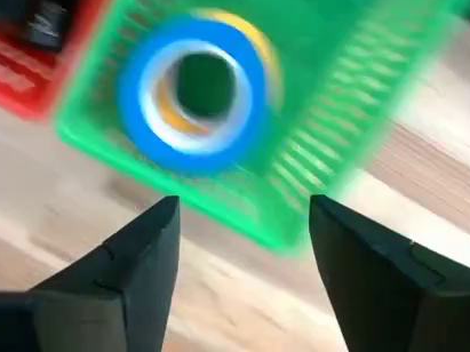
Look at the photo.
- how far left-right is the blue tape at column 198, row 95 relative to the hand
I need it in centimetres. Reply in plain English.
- The side-to-side move that centers the gripper on the blue tape at column 198, row 95 is 1.9cm left.
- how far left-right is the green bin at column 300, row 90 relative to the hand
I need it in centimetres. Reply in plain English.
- The side-to-side move that centers the gripper on the green bin at column 300, row 90 is 3.5cm right.
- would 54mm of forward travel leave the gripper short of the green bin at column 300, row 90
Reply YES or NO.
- YES
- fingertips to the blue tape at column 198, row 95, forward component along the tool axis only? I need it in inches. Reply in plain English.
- Along the gripper's pointing direction, the blue tape at column 198, row 95 lies ahead of the fingertips by 3.7in.
